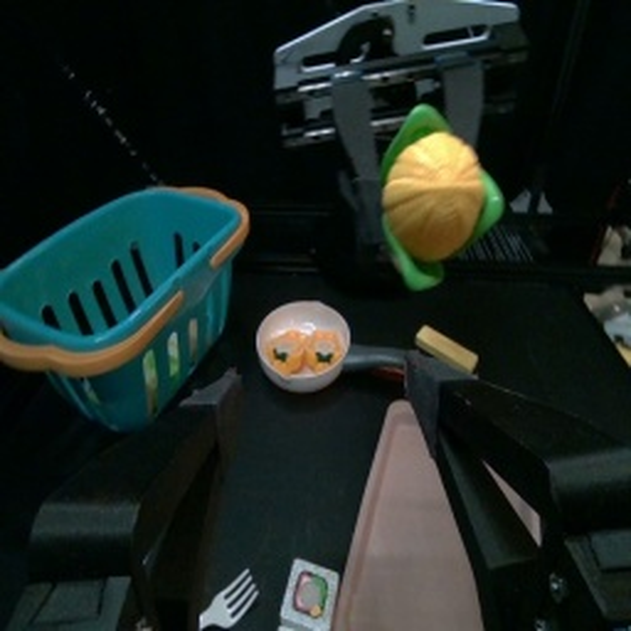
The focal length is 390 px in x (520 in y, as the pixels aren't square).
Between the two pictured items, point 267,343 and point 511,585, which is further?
point 267,343

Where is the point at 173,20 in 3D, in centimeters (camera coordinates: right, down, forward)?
(-22.7, -35.5, 60.6)

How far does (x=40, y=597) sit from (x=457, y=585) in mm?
326

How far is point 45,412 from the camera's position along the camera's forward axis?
0.456 metres

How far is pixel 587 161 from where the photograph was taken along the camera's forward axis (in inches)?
26.85

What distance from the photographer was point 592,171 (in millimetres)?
687

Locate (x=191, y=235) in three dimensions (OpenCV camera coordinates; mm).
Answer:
(-167, -83, 510)

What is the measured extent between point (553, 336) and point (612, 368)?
0.070 metres

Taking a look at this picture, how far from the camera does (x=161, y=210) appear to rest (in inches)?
20.20

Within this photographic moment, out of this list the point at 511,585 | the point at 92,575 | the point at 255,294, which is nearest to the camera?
the point at 92,575

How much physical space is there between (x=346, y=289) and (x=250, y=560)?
34.5cm

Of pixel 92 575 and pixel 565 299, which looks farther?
pixel 565 299

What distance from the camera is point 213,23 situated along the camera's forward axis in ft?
1.987

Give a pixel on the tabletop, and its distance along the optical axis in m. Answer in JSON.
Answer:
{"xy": [297, 531], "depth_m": 0.352}

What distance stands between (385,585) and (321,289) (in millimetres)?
352

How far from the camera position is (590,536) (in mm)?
72

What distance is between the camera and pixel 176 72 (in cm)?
64.1

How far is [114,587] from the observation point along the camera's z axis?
0.068 metres
